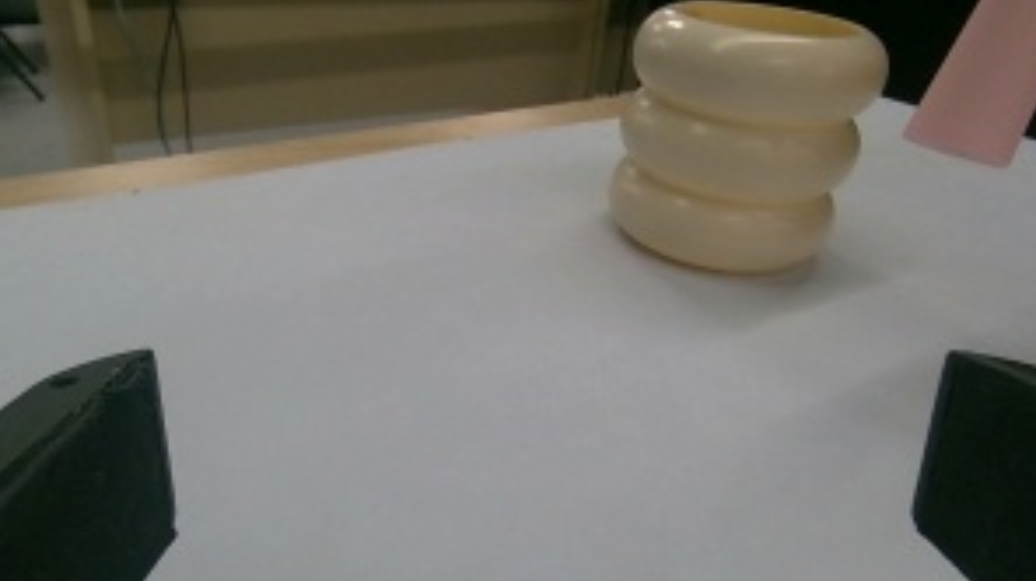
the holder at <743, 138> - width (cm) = 9.8
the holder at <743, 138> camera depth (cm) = 30.5
